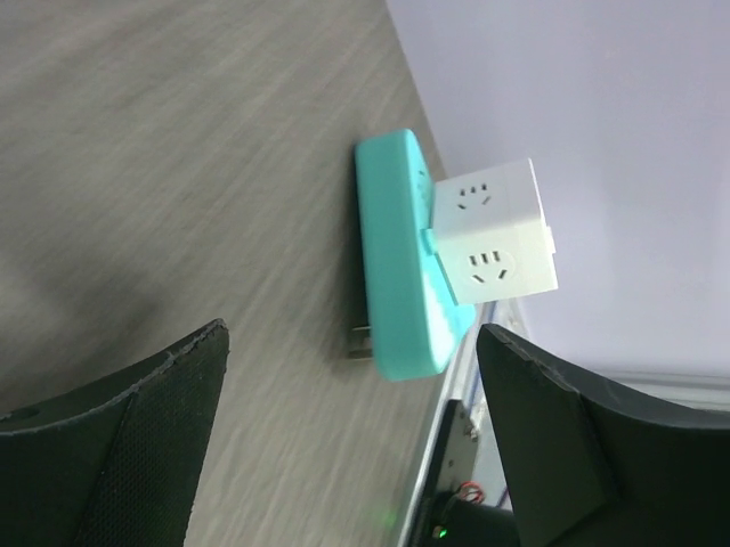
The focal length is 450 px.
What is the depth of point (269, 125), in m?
0.196
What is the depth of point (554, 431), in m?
0.093
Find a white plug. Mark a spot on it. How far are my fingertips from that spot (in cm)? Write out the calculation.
Where the fingertips would meet: pixel (355, 330), depth ≈ 14.9 cm
White plug: pixel (495, 245), depth ≈ 23.9 cm
Ahead = object depth - fingertip depth = 23.9 - 14.9 = 9.0 cm
Right of the fingertips ≈ 7.3 cm
Down from the fingertips ≈ -3.5 cm
Straight-line distance = √(ahead² + right² + down²) = √(9.0² + 7.3² + (-3.5)²) = 12.1 cm
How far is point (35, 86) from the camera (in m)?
0.119
